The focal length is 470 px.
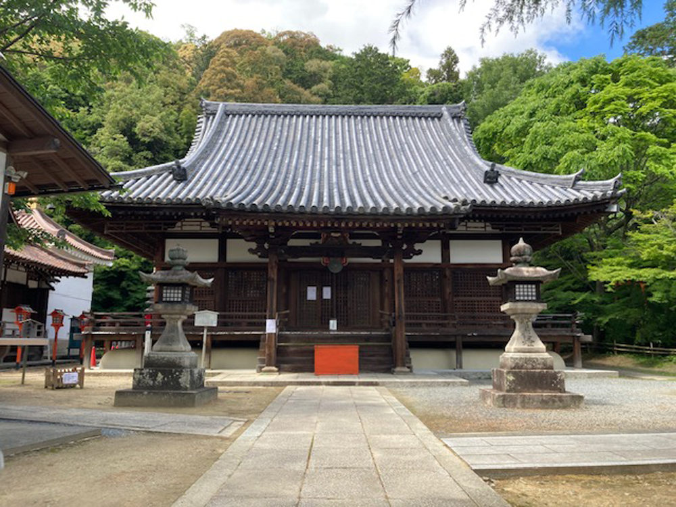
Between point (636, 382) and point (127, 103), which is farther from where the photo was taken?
point (127, 103)

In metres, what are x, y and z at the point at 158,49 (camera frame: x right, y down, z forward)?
(-3.15, -3.59, 8.30)

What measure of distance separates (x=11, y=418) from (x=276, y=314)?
675 cm

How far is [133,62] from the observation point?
8.20m

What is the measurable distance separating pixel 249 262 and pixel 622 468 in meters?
11.2

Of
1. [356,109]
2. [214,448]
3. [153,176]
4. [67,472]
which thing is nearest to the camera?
[67,472]

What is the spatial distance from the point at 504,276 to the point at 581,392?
3463mm

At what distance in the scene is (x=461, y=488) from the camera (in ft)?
11.6

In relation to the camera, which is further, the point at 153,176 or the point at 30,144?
the point at 153,176

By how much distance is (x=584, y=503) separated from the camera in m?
3.47

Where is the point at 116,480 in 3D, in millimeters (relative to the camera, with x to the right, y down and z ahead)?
(-1796, 1840, 3840)

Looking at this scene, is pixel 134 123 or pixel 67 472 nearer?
pixel 67 472

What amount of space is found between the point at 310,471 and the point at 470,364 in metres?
10.7

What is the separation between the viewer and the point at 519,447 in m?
4.87

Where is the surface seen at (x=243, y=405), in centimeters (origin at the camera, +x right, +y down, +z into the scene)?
(-159, 255, 795)

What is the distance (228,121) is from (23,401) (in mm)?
13548

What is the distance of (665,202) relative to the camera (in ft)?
60.0

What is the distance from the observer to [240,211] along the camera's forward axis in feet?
37.6

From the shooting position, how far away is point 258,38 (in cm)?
4862

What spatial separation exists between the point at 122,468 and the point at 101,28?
6958 millimetres

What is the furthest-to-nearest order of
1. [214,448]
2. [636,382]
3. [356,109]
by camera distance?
[356,109] → [636,382] → [214,448]

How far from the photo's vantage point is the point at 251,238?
12.8 metres

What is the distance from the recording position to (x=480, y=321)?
44.4 ft
